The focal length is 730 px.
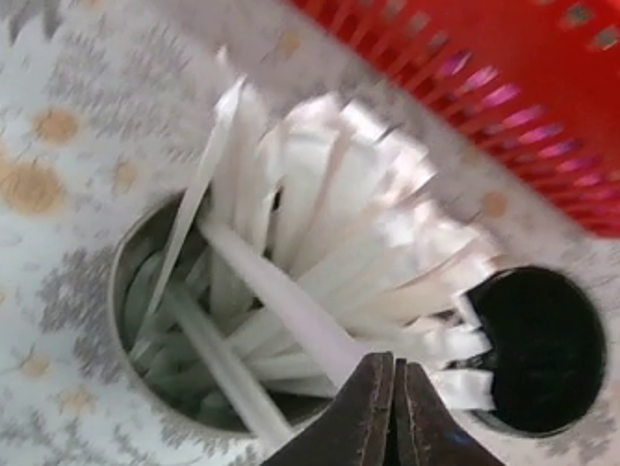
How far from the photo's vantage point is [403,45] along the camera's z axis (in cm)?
41.7

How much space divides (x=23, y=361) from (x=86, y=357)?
3.2cm

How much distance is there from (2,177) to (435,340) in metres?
0.293

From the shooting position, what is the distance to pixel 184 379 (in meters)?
0.353

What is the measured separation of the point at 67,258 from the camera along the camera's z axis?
42.7cm

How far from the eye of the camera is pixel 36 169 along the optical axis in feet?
1.415

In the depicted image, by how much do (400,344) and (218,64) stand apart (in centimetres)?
27.6

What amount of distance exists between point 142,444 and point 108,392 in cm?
3.5

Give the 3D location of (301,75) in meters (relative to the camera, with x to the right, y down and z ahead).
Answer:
(-0.004, -0.099, 0.472)

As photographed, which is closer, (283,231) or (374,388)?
(374,388)

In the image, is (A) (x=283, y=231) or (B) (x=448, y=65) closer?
(A) (x=283, y=231)

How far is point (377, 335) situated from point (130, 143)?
250 mm

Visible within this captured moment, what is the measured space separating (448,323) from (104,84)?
289mm

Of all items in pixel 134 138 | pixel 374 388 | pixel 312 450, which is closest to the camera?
pixel 312 450

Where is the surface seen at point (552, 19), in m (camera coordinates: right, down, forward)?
(0.102, -0.089, 0.302)

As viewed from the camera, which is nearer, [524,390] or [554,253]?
[524,390]

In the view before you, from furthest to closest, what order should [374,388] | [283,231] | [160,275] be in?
1. [160,275]
2. [283,231]
3. [374,388]

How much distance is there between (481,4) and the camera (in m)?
0.326

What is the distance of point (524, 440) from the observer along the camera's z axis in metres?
0.467

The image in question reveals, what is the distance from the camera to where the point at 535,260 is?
1.600ft

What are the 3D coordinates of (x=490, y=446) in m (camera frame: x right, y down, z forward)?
(0.024, 0.028, 0.092)

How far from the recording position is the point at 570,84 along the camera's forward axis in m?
0.337

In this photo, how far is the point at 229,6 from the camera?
1.539 feet
